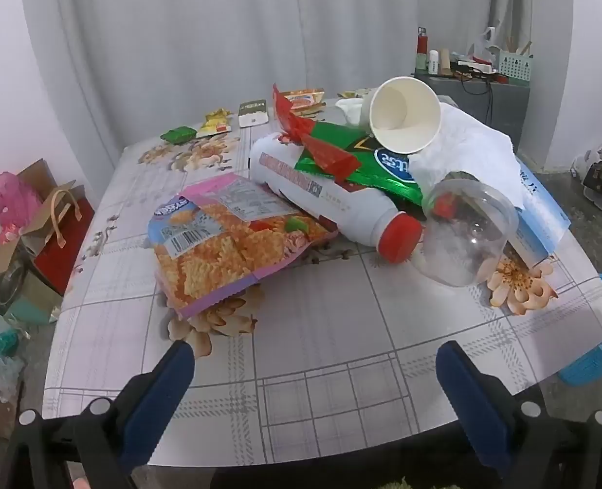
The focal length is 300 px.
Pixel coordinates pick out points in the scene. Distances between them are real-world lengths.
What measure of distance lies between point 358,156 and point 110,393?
0.307m

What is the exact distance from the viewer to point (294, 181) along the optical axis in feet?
0.928

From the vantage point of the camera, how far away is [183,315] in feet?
0.638

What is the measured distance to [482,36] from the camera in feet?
3.243

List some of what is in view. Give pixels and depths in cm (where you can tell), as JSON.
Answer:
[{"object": "green wrapper", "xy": [365, 168], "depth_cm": 25.8}, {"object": "tissue", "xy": [467, 145], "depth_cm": 23.5}, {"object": "white paper cup", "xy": [404, 116], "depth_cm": 26.6}, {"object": "table", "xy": [312, 325], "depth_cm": 22.4}, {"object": "red cap", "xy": [400, 238], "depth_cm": 23.0}, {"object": "clear plastic cup", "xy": [467, 238]}]

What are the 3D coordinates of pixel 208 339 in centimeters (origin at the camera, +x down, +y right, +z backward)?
(7.7, -7.6, -22.7)

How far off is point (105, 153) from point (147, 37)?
1.773 ft

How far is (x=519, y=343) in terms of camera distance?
17.9 cm

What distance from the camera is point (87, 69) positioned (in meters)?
0.779

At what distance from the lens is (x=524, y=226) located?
0.206 m

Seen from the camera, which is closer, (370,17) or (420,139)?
(420,139)

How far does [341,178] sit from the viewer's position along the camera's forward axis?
9.82 inches

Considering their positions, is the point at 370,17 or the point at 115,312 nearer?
the point at 115,312

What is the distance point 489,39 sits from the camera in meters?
0.974

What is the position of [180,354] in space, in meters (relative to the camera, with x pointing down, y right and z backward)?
(0.038, -0.043, -0.095)

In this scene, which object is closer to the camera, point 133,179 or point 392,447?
point 392,447

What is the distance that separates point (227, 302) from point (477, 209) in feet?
0.712

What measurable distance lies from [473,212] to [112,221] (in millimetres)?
448
